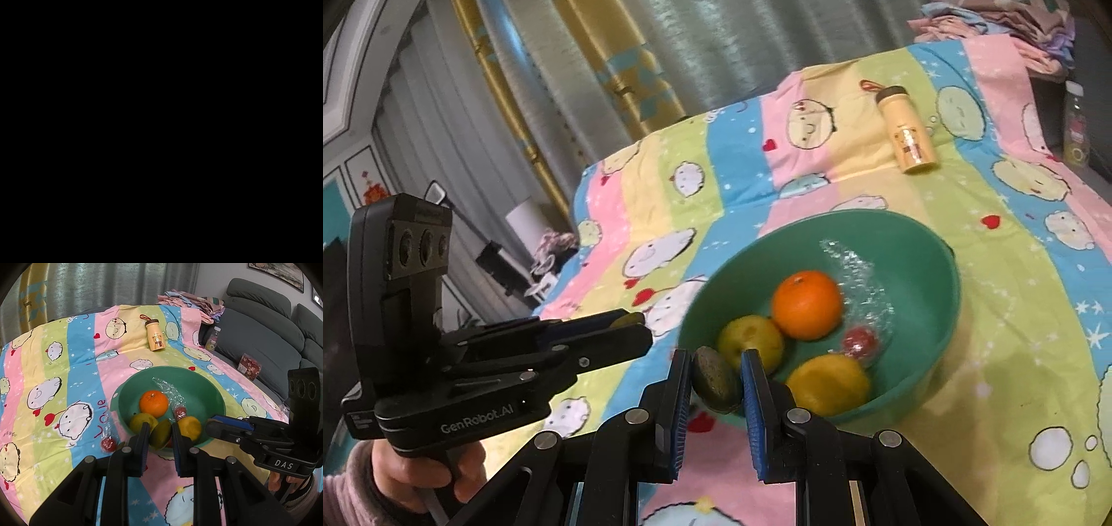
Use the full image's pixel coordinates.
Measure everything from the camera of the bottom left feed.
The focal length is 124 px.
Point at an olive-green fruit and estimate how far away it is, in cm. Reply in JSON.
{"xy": [160, 436], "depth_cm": 10.6}
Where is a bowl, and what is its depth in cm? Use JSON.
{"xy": [209, 392], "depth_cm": 26.6}
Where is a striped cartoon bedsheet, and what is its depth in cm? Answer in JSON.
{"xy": [77, 348], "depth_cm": 38.6}
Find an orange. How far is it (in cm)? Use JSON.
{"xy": [153, 403], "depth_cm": 25.1}
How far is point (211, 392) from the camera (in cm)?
26.0
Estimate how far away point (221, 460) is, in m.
0.068
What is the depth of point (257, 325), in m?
0.529
